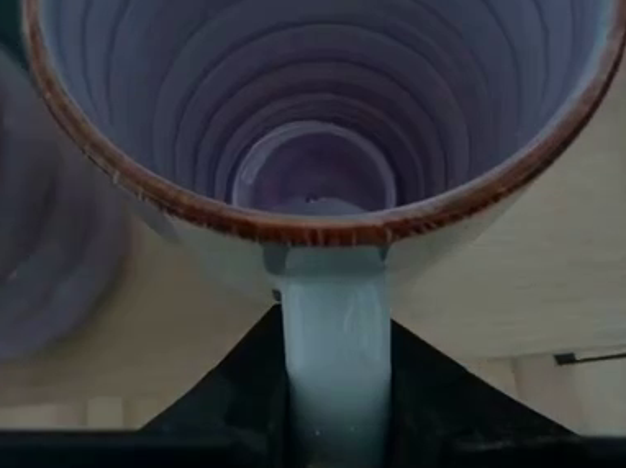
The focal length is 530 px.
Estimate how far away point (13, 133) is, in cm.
12.1
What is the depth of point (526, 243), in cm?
17.7
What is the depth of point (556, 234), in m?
0.177
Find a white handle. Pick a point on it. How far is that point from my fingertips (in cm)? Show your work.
Where the fingertips would meet: pixel (331, 333), depth ≈ 11.0 cm
White handle: pixel (331, 285), depth ≈ 7.6 cm
Forward = object depth − fingertip depth = 7.6 − 11.0 = -3.4 cm
Right of the fingertips ≈ -0.3 cm
Down from the fingertips ≈ -1.3 cm
Distance = √(forward² + right² + down²) = √((-3.4)² + (-0.3)² + (-1.3)²) = 3.7 cm
